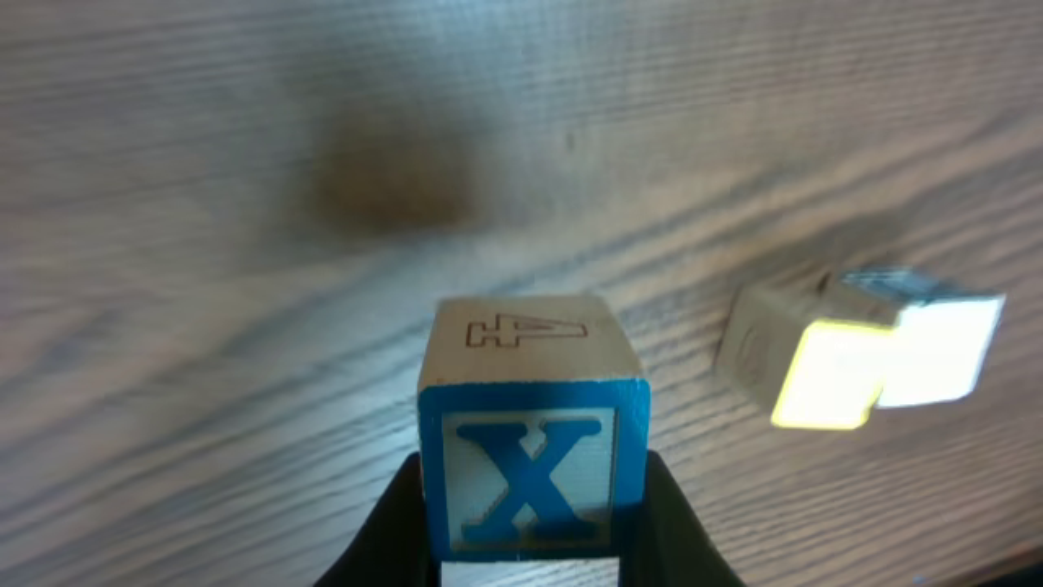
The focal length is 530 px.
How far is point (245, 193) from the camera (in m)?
0.126
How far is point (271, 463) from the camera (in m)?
0.150
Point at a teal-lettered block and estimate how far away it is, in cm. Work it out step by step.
Position in the image: (533, 388)
Endpoints: (419, 428), (647, 428)
Span in the image = 647 - 419 = 228 px
Real span ≈ 3.0 cm
Distance = focal length · real span / span in the image = 530 · 3.0 / 228 = 7.0 cm
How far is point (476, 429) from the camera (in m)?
0.069
